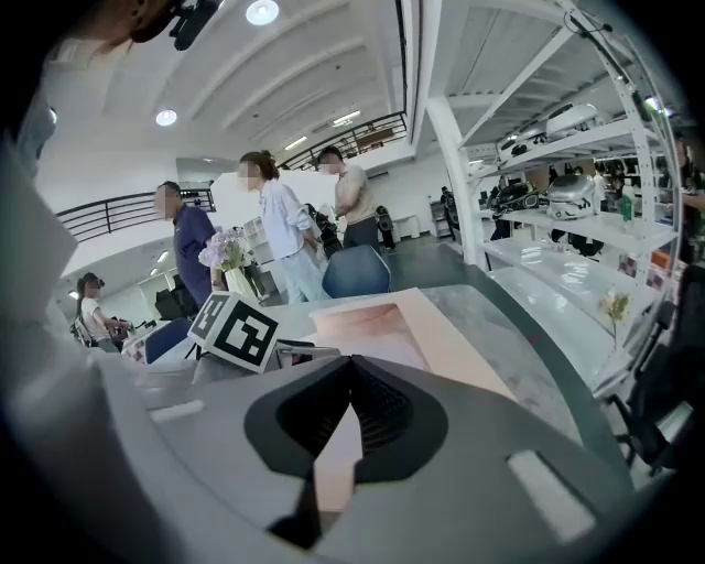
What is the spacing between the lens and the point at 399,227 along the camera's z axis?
508.6cm

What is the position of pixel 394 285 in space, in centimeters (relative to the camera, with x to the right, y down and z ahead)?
(60.2, 11.8, 234.3)

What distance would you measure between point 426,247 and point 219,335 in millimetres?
4221

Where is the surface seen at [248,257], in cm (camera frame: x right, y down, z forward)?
(-214.2, -41.9, 308.6)

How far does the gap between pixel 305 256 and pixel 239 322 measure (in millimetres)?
1038

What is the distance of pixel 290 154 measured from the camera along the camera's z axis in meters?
6.748

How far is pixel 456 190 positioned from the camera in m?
1.781

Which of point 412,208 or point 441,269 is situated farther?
point 412,208

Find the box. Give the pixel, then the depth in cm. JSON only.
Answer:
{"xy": [379, 321], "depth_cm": 33.1}

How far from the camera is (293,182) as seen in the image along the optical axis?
10.693 ft

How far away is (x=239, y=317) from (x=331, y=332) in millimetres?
233

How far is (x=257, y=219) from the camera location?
3.618m

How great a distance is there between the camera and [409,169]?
14.491 feet

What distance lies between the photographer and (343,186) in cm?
142.7

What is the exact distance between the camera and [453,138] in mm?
1528

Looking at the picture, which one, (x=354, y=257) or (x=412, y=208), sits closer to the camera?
(x=354, y=257)

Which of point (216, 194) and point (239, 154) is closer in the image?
point (216, 194)

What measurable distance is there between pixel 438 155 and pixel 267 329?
19.678ft
